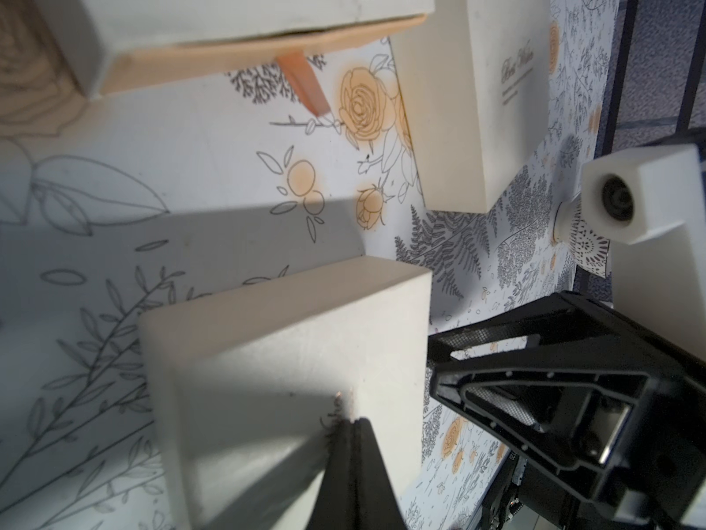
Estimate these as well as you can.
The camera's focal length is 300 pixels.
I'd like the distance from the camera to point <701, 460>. ~4.1 in
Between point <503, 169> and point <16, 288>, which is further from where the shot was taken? point <503, 169>
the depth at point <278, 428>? ~3.0 in
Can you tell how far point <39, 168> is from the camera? ~2.5 in
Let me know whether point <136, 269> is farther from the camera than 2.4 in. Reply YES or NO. YES
